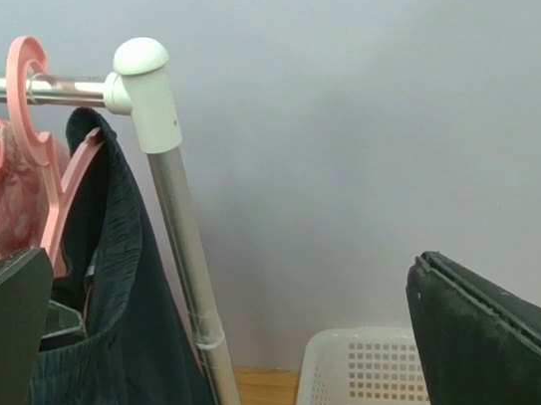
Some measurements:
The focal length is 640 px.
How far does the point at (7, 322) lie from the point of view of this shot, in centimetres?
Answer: 12.1 centimetres
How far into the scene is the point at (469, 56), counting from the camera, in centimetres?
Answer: 60.8 centimetres
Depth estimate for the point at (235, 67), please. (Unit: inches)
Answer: 25.8 inches
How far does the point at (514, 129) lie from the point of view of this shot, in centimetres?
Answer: 64.2 centimetres
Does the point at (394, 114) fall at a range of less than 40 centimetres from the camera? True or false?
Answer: false
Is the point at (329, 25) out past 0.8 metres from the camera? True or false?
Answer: false
